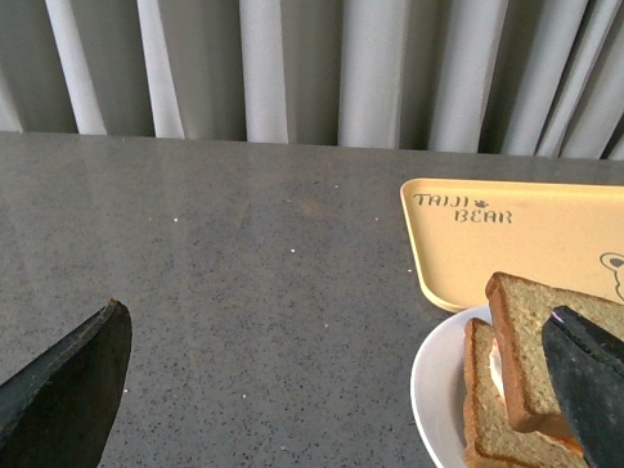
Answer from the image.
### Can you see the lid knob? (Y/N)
N.

